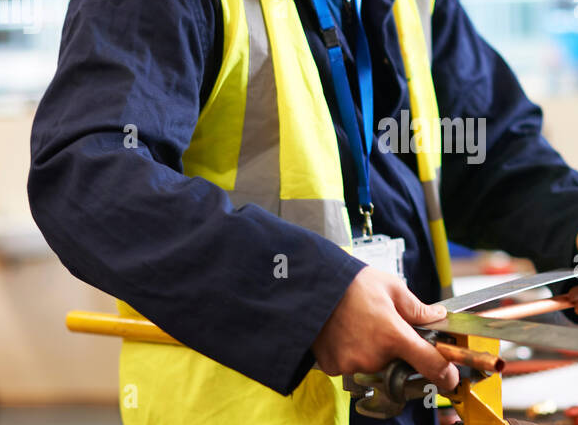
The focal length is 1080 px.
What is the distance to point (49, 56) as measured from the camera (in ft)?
21.2

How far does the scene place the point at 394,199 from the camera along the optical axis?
4.79ft

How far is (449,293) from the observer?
1.53 meters

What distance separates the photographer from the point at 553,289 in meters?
1.82

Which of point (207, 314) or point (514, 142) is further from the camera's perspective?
point (514, 142)

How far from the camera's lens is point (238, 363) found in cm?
111

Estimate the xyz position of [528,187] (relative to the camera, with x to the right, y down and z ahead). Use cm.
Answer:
(37, -4, 164)

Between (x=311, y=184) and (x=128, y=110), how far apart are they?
24cm

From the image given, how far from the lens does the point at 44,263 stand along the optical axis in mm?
6168

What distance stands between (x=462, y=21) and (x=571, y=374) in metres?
0.74

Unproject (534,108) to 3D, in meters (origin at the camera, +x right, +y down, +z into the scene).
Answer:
(0.39, -0.17, 1.70)

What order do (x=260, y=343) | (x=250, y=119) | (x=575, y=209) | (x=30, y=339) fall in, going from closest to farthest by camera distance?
(x=260, y=343) → (x=250, y=119) → (x=575, y=209) → (x=30, y=339)

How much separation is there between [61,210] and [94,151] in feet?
0.24

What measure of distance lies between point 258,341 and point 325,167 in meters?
0.29

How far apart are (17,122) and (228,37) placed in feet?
16.8

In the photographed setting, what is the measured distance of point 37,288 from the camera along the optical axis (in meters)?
6.21

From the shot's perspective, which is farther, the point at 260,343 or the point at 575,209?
the point at 575,209

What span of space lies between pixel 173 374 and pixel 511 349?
121 centimetres

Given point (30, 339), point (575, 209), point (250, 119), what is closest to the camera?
point (250, 119)

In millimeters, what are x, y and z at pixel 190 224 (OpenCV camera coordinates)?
(-96, 12, 1097)

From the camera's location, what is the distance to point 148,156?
1.12m

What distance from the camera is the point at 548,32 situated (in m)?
5.55
